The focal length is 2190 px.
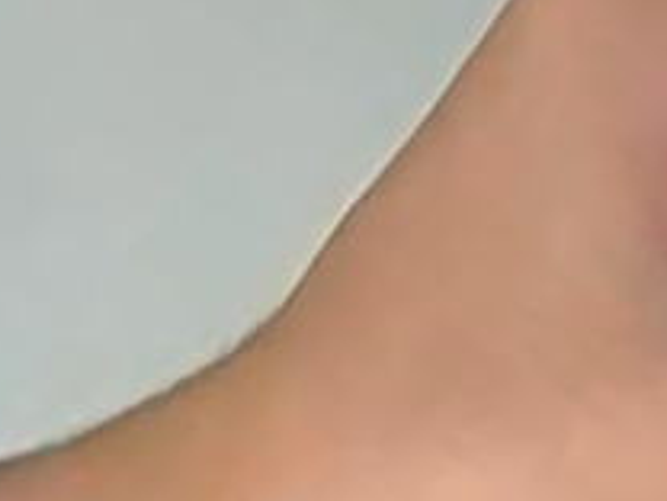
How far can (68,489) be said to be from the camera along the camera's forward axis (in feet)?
0.865

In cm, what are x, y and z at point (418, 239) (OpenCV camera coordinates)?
(1.0, -0.1, 25.3)

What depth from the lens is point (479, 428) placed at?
23.9cm

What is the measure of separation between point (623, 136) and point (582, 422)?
0.108ft

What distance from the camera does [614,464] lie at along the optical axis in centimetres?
23.2

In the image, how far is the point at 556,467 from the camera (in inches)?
9.22

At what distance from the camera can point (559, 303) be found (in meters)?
0.238

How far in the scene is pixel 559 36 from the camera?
0.251 metres

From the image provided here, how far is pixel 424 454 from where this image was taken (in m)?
0.241

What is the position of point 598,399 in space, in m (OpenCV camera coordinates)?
(0.028, 0.016, 0.233)

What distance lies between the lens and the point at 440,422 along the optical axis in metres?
0.241

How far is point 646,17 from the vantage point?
0.248 m

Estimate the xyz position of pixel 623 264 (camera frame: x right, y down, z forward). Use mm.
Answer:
(31, 2, 237)
